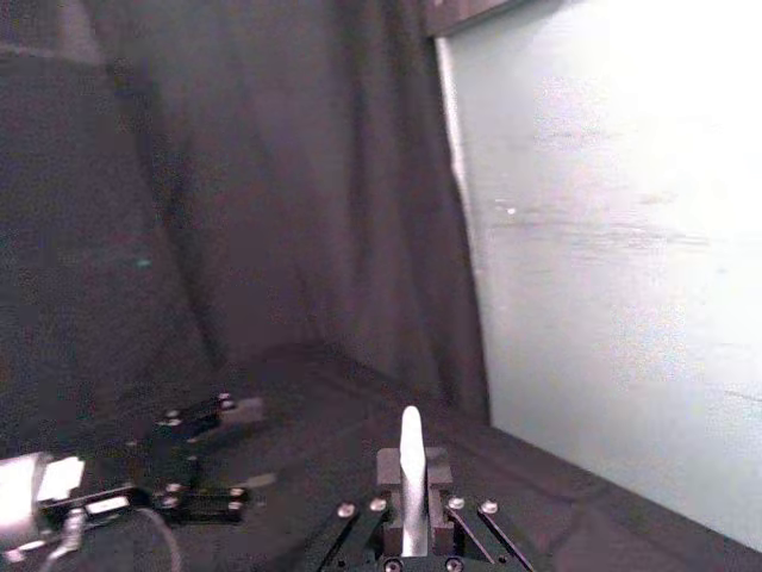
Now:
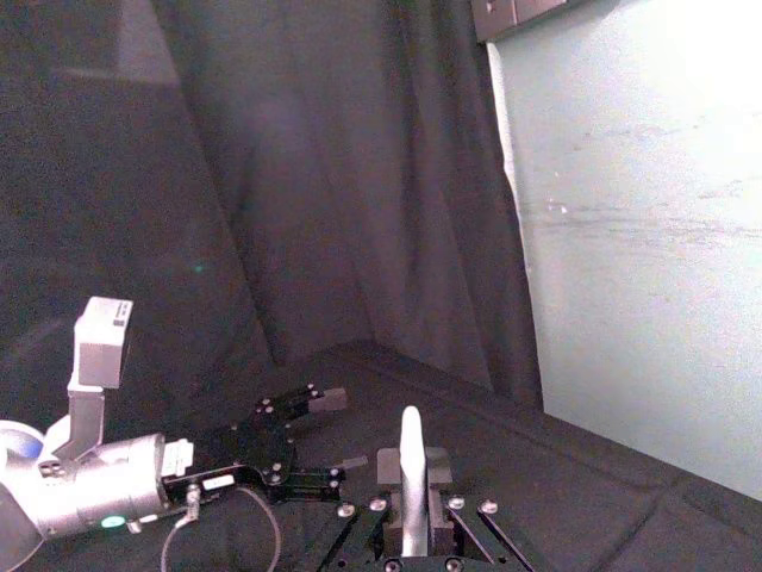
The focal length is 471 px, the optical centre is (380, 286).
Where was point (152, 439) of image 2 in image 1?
[32, 459]
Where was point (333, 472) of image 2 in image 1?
[236, 492]
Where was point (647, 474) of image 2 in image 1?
[572, 486]
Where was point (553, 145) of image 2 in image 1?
[501, 146]
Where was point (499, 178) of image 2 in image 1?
[449, 177]
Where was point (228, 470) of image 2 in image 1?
[116, 492]
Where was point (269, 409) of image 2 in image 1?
[174, 422]
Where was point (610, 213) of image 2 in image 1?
[554, 217]
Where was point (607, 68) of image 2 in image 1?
[553, 70]
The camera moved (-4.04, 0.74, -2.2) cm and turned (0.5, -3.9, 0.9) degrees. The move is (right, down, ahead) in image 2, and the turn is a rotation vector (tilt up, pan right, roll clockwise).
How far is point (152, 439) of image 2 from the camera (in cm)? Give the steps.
In image 1: (32, 459)
Lens distortion: small
Corrected for the turn = (32, 459) rotated by (-0.5, 3.9, -0.9) degrees = (81, 461)
Parallax in x = 81 - 152 = -71 px
Pixels from centre = 81 - 380 = -299 px
Depth = (focal length * move right - pixels from centre * move ahead) / parallax = (471 * (-4.04) - (-299) * (-2.2)) / (-71) = (-1902.84 - 657.8) / (-71) = -2560.64 / (-71) = 36.1 cm
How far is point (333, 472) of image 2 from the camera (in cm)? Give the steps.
In image 1: (236, 492)
Lens distortion: small
Corrected for the turn = (236, 492) rotated by (-0.5, 3.9, -0.9) degrees = (273, 495)
Parallax in x = 273 - 333 = -60 px
Pixels from centre = 273 - 380 = -107 px
Depth = (focal length * move right - pixels from centre * move ahead) / parallax = (471 * (-4.04) - (-107) * (-2.2)) / (-60) = (-1902.84 - 235.4) / (-60) = -2138.24 / (-60) = 35.6 cm
